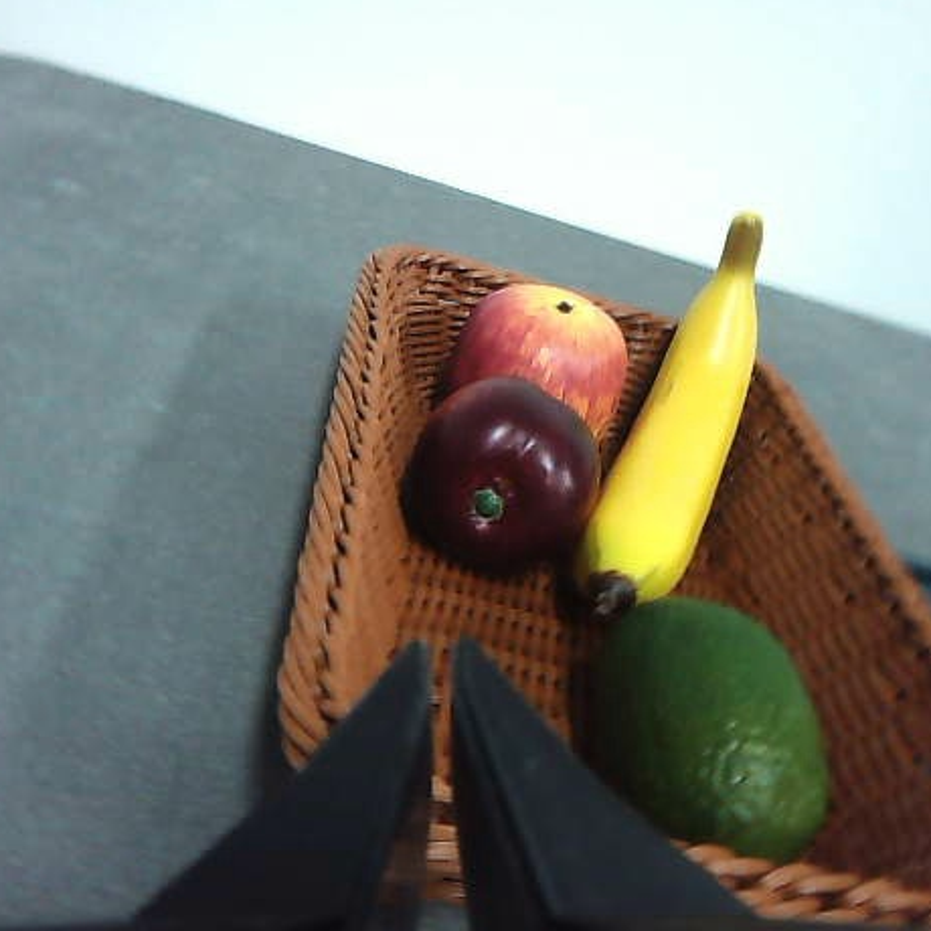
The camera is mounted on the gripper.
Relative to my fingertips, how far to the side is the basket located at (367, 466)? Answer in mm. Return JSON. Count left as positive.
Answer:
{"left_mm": 22}
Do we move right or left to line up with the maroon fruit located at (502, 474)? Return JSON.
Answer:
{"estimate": "right"}
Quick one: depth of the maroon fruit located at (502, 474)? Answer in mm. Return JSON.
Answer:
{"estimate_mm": 294}
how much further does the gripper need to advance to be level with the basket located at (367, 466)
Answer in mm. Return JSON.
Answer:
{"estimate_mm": 135}
